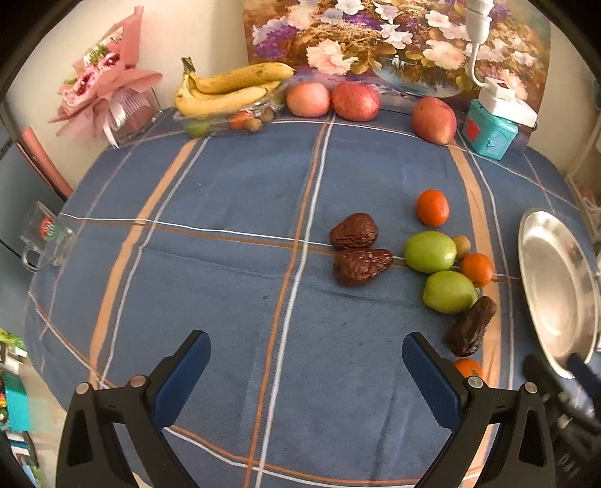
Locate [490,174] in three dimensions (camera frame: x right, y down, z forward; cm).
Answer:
(28.6, -13.7, 24.7)

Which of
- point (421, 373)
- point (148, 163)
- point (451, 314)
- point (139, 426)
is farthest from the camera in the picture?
point (148, 163)

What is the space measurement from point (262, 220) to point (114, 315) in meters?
0.212

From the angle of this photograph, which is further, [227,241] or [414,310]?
[227,241]

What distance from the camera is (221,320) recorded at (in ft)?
0.633

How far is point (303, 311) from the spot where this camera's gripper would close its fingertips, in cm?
6.2

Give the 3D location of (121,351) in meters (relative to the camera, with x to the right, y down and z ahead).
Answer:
(-0.200, 0.096, 0.181)

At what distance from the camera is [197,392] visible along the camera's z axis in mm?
164

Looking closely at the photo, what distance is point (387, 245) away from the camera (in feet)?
0.699

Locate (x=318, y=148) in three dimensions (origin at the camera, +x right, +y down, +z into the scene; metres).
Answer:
(0.020, -0.154, 0.280)

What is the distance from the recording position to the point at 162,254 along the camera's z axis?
8.98 inches

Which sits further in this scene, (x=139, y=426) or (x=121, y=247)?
(x=121, y=247)

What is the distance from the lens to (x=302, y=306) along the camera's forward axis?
0.194 m

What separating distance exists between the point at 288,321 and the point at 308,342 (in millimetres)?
25

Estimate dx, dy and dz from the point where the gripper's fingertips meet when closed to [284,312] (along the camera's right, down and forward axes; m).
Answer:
(-0.016, 0.007, 0.062)

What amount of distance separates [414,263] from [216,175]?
0.853 ft

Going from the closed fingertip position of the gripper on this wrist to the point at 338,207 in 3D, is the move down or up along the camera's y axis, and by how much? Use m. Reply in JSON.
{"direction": "up", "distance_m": 0.095}

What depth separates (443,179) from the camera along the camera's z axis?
24.2 cm

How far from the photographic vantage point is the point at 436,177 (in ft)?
0.802

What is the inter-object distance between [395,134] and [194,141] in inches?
12.97

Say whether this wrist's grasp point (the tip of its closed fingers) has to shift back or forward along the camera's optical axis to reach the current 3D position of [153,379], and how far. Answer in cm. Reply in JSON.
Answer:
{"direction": "back", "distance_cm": 6.8}

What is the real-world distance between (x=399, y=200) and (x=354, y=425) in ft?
0.743

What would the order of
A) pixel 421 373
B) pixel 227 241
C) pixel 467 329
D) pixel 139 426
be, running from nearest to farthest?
pixel 139 426
pixel 421 373
pixel 467 329
pixel 227 241

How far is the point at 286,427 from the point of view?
150mm

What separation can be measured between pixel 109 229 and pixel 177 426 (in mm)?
295

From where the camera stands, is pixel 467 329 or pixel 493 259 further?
pixel 493 259

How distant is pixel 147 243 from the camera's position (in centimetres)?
23.7
